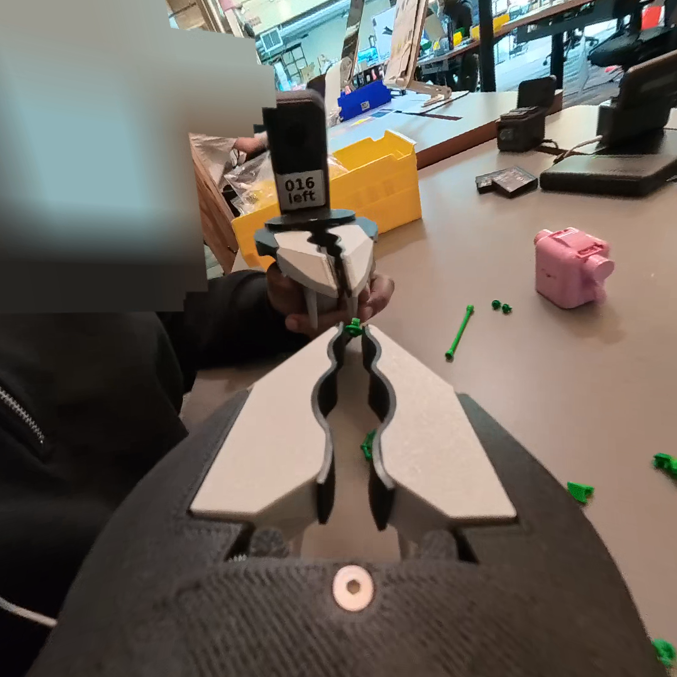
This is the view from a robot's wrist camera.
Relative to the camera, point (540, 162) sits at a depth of 0.529 m.
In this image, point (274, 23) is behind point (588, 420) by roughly 5.106 m.
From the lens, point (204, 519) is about 0.063 m away.
